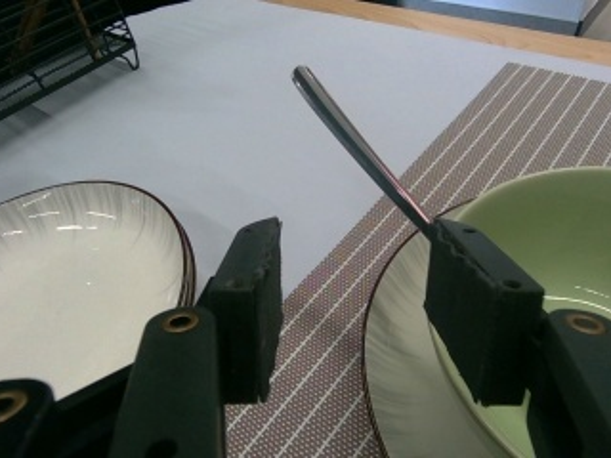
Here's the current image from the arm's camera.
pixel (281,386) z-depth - 19.5 centimetres.
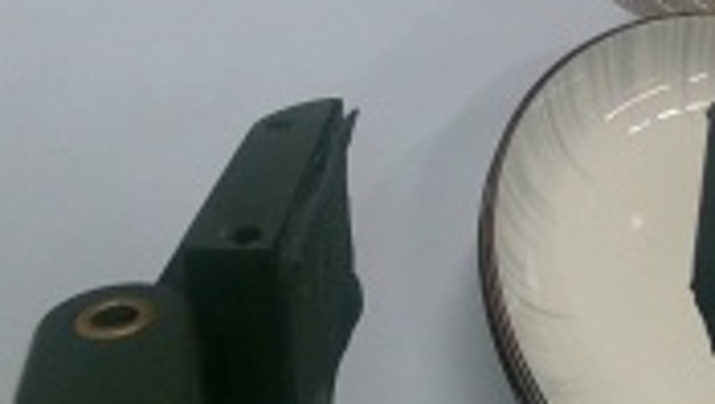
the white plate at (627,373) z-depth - 21.5 centimetres.
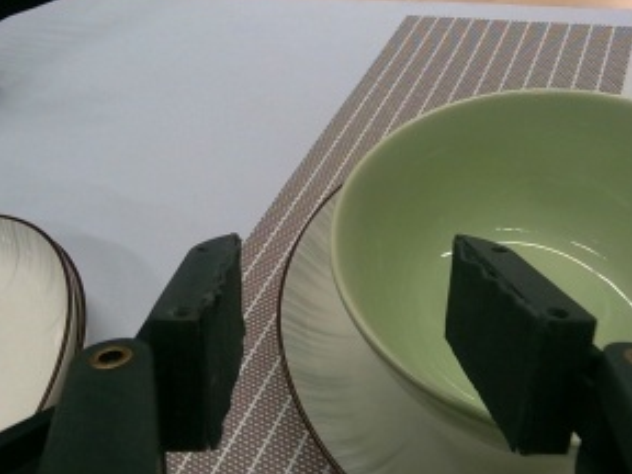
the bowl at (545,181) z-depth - 18.0 centimetres.
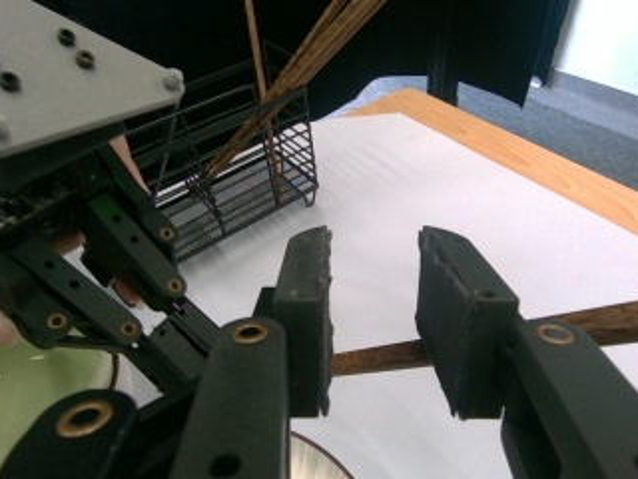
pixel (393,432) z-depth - 27.3 centimetres.
